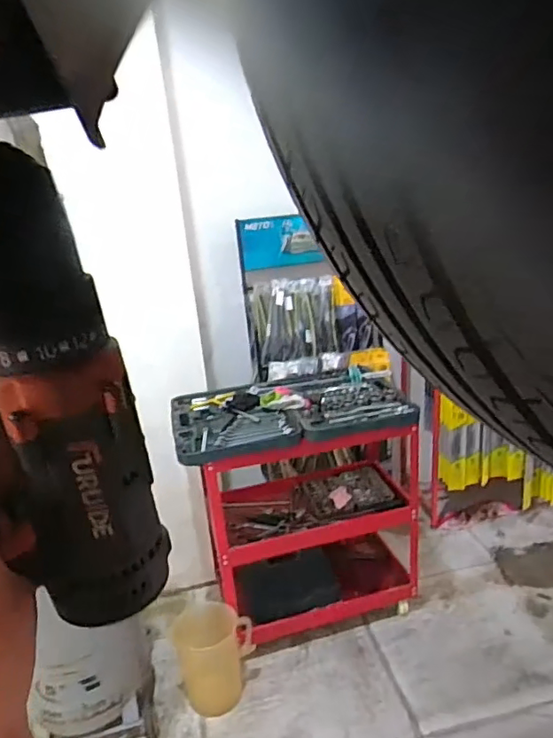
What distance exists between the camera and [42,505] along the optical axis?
0.196 meters

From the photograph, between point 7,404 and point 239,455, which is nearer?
point 7,404

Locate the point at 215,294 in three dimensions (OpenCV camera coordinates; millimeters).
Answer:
(-252, -307, 2284)

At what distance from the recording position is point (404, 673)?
178.8 centimetres

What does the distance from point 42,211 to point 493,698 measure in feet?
6.852

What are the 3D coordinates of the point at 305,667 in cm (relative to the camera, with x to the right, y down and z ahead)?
(9.4, 97.5, 180.0)

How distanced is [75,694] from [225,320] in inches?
54.50

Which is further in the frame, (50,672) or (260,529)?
(260,529)

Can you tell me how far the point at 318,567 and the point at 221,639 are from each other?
464mm

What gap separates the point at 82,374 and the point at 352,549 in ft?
6.482

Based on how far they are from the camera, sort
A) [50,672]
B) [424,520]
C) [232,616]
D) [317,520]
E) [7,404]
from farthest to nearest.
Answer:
[424,520] > [317,520] > [232,616] > [50,672] > [7,404]

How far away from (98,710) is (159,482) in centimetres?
81.0

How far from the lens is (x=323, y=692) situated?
172.4 cm

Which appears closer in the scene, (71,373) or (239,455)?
(71,373)

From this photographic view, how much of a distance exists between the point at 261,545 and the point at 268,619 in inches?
12.91

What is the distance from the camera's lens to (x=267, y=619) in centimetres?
192.8

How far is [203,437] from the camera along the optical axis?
1593 millimetres

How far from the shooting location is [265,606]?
1945mm

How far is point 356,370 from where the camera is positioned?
1.917m

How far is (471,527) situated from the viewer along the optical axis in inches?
94.18

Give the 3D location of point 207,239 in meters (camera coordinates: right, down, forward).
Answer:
(-0.274, -0.515, 2.198)

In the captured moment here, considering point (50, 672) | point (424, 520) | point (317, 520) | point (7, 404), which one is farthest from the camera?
point (424, 520)

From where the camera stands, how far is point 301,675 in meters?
1.768
